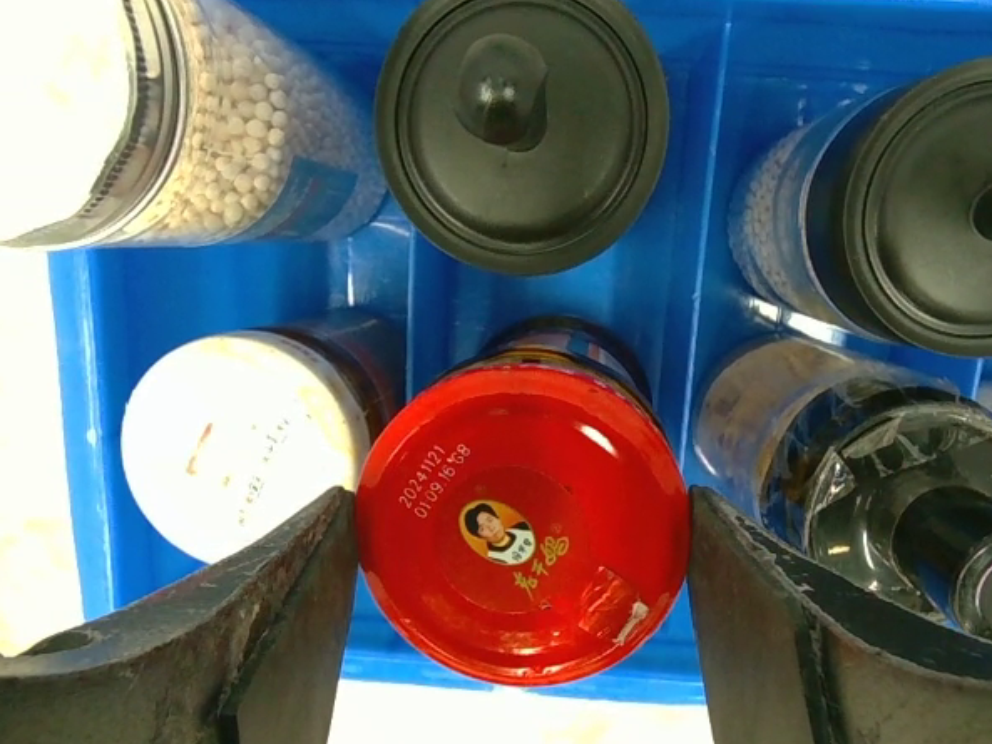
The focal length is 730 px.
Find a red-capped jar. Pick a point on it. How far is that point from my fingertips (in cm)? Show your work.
Where the fingertips would meet: pixel (526, 501), depth ~ 14.9 cm
Red-capped jar: pixel (522, 495), depth ~ 12.7 cm
Ahead = object depth - fingertip depth = 12.7 - 14.9 = -2.2 cm
Right of the fingertips ~ 0.0 cm
Down from the fingertips ~ -0.4 cm
Total distance = sqrt(ahead**2 + right**2 + down**2) = sqrt((-2.2)**2 + 0.0**2 + (-0.4)**2) = 2.2 cm
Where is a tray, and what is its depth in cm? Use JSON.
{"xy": [773, 57], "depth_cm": 21.3}
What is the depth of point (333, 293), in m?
0.270
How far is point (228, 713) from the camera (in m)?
0.064
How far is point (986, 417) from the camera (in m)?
0.159
